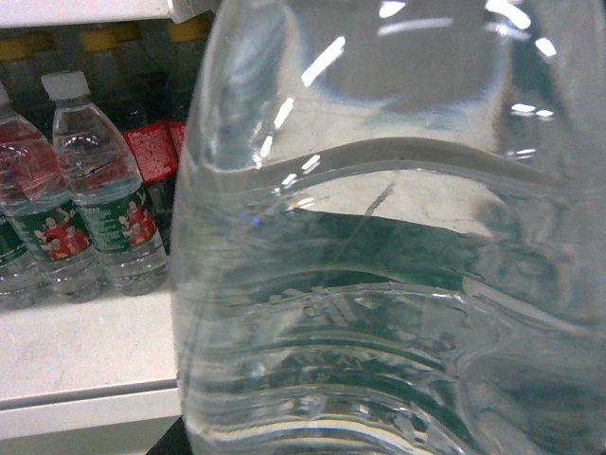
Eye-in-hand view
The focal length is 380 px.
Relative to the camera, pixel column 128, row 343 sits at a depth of 14.5 in.
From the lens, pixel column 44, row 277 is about 15.9 in away.
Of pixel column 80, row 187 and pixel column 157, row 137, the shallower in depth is pixel column 80, row 187.
